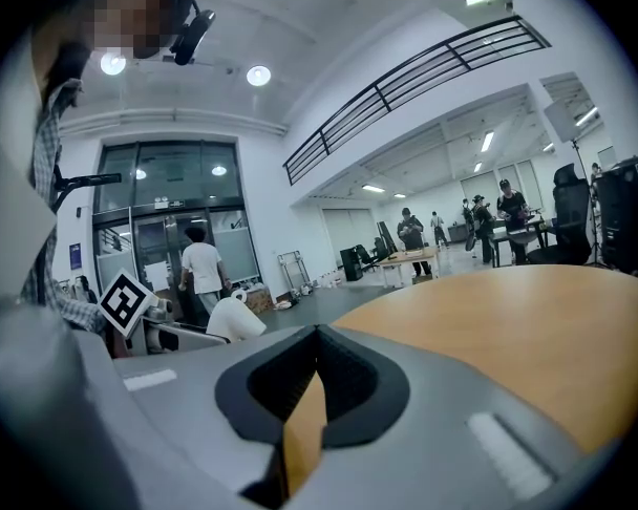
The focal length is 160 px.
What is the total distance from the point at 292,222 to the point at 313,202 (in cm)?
92.2

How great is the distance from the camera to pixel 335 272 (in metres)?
4.246

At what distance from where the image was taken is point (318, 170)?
115.23 inches

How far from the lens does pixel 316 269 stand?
3.923 metres

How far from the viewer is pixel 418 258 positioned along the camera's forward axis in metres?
2.140

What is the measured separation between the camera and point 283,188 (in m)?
3.625

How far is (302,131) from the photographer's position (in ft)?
10.082

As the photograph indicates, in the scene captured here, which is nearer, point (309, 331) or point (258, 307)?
point (309, 331)

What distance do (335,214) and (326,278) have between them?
1938 mm

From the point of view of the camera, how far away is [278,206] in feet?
11.506

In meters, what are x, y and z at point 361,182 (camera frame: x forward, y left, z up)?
(3.481, -1.002, 1.717)

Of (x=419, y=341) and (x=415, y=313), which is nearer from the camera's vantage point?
(x=419, y=341)

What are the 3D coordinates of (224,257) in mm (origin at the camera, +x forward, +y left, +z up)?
(2894, 1875, -62)

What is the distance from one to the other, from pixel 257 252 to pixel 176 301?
1.798m

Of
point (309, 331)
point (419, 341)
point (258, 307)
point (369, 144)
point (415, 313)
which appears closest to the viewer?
point (309, 331)

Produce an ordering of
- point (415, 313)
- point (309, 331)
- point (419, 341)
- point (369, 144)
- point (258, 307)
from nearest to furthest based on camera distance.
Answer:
point (309, 331), point (419, 341), point (415, 313), point (369, 144), point (258, 307)

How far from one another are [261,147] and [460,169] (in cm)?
520.0

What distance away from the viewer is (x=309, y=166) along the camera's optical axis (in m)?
3.192

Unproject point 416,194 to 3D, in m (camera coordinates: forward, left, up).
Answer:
(4.327, -3.027, 1.865)

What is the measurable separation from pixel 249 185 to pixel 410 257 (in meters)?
3.412

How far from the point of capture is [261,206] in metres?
3.254

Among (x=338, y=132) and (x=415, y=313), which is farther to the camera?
(x=338, y=132)

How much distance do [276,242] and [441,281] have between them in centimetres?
321.7
